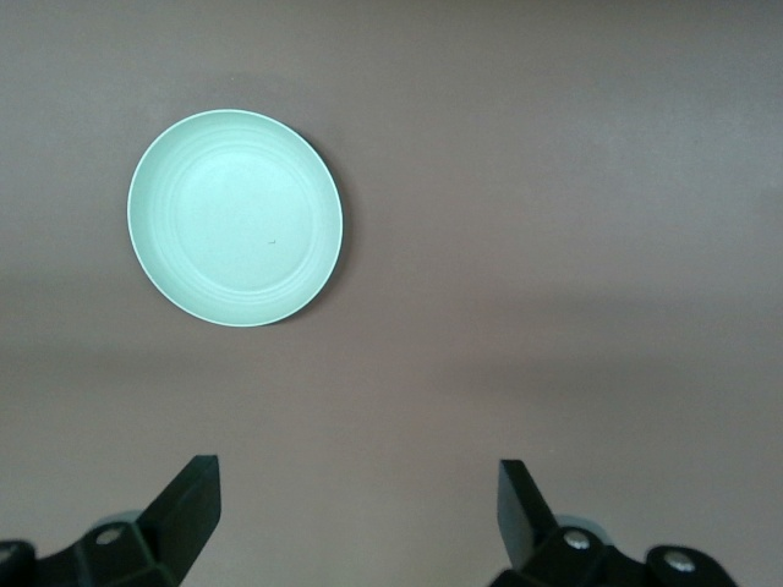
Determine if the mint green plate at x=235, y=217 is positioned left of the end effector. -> Yes.
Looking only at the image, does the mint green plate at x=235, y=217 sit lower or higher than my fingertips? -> Higher.
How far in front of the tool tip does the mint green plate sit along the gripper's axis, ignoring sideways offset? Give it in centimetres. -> 36.5 centimeters.
